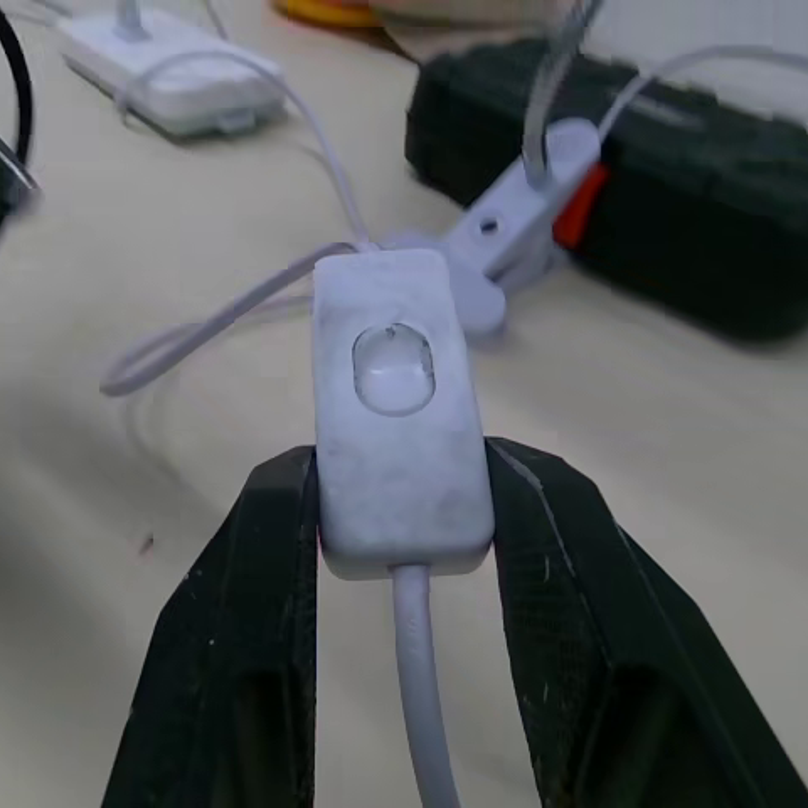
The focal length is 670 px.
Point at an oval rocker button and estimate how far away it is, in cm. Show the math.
Pixel: (393, 366)
Endpoints: (354, 374), (431, 365)
Apparent span = sqrt((431 - 354)^2 + (374 - 365)^2) = 78 px
True span: about 1.2 cm
Depth = focal length * true span / apparent span = 670 * 1.2 / 78 = 10.3 cm
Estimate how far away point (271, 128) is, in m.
0.425
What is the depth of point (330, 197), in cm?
37.1
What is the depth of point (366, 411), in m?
0.096
